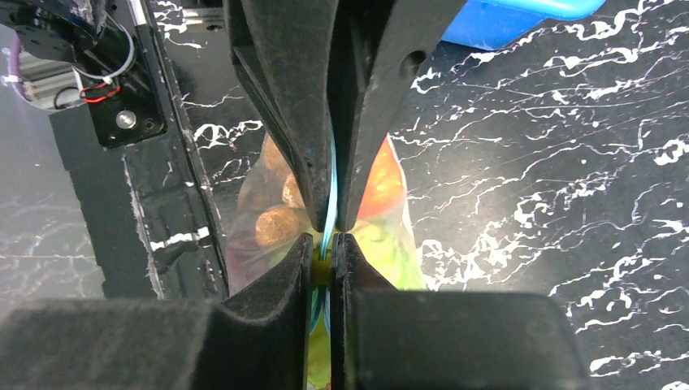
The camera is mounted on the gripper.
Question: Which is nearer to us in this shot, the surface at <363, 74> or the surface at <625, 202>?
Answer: the surface at <363, 74>

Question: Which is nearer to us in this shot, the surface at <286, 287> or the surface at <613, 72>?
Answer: the surface at <286, 287>

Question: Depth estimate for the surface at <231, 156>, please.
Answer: 37.9 cm

